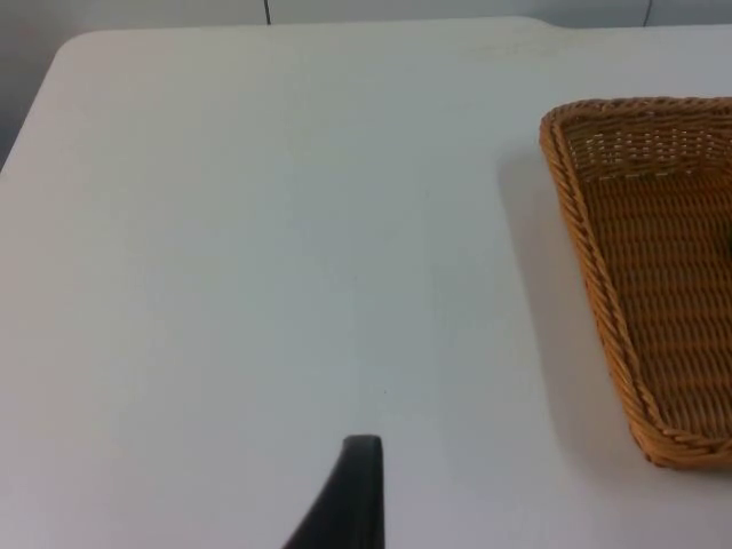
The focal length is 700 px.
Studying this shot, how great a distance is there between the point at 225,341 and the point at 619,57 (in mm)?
492

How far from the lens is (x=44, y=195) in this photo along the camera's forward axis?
59.4 cm

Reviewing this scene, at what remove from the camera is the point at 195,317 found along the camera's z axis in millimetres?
503

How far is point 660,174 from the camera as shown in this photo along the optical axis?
1.886 feet

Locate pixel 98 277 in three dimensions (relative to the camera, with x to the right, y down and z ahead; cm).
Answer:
(-20.4, -0.7, 53.1)

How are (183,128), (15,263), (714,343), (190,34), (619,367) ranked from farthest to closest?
(190,34) → (183,128) → (15,263) → (714,343) → (619,367)

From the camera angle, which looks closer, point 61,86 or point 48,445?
point 48,445

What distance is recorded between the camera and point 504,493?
0.41 m

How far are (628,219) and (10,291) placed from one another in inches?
18.41

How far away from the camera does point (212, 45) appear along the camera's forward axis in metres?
0.74

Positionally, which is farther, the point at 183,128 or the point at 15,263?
the point at 183,128

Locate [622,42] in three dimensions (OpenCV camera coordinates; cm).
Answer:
(25.9, -25.1, 72.8)

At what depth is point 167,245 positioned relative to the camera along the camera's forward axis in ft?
1.81

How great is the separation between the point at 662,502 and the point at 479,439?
10.8 centimetres

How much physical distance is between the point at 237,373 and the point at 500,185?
0.888ft

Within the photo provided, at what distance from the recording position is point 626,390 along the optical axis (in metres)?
0.39

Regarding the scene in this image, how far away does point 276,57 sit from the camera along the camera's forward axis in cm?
72.7

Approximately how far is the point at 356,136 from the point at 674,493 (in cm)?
39.1

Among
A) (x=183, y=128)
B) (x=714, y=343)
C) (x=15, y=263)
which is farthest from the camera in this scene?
(x=183, y=128)

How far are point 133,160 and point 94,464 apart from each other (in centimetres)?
29.5

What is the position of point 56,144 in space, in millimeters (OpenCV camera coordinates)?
(-283, -129, 638)

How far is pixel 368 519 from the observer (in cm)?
12.8
